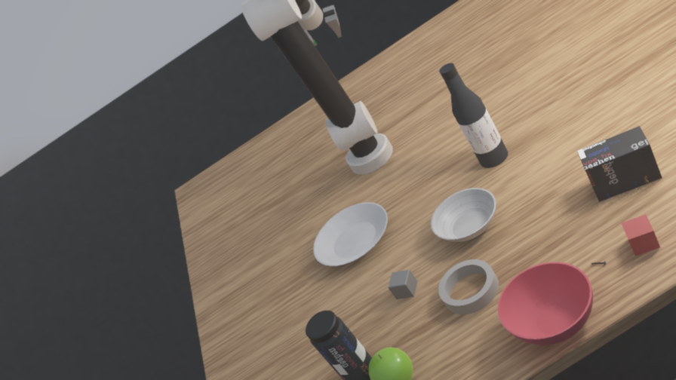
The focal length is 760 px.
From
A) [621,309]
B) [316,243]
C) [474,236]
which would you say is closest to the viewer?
[621,309]

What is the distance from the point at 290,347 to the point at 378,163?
48.1 centimetres

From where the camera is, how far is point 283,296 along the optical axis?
1546 mm

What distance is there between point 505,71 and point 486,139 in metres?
0.332

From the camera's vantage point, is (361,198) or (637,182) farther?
(361,198)

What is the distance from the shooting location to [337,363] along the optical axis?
1.219 meters

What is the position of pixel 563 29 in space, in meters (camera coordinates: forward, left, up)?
(1.733, -0.515, 0.367)

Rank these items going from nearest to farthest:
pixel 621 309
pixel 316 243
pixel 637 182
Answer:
pixel 621 309, pixel 637 182, pixel 316 243

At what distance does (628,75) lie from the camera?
1498 mm

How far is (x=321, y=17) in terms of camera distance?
182.9 centimetres

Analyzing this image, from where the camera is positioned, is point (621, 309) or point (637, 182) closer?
point (621, 309)

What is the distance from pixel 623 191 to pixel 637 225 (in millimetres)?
128

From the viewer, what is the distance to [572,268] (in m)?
1.153

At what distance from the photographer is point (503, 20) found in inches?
74.74

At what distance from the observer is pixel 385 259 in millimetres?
1468

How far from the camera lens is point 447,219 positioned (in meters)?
1.440

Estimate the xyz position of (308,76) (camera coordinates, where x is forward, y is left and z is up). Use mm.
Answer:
(1553, 61, 232)

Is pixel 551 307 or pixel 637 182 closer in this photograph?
pixel 551 307

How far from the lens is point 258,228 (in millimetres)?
1782

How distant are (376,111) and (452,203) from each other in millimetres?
509

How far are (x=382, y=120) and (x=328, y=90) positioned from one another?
0.974 feet

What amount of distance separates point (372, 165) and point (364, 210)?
0.467 feet

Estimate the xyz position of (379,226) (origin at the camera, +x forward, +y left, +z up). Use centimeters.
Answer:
(153.7, -8.3, -7.4)
